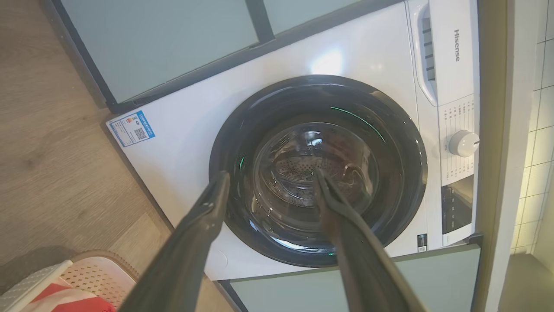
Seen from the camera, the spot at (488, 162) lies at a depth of 18.9 inches.
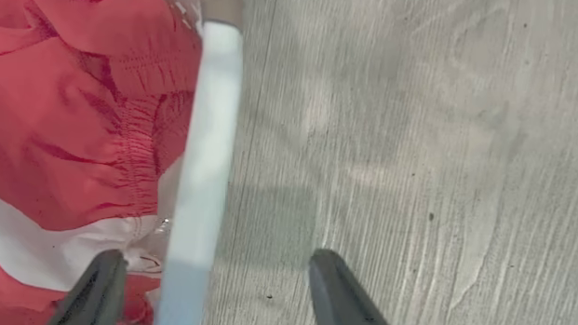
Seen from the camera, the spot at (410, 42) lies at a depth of 10.2 inches.
